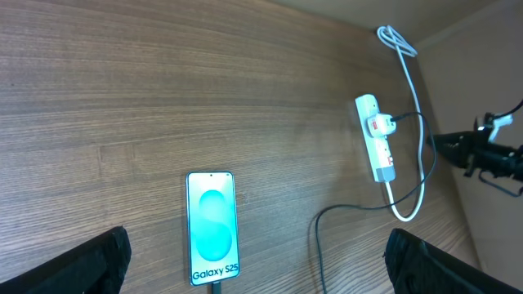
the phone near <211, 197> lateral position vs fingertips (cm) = left 7
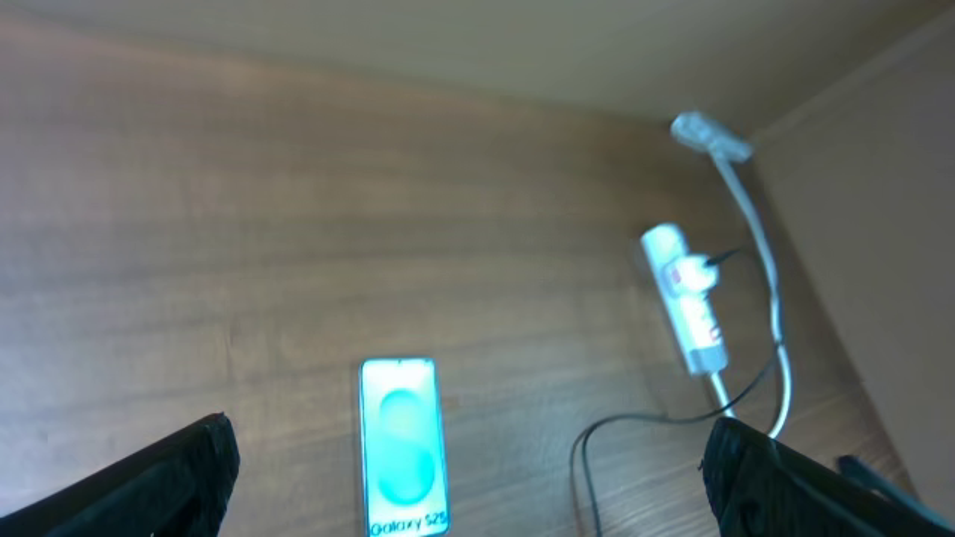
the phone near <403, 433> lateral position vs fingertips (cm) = left 6
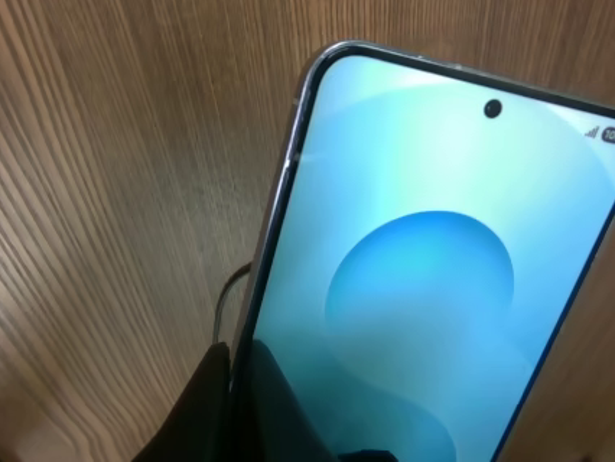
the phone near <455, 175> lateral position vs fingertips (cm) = right 4
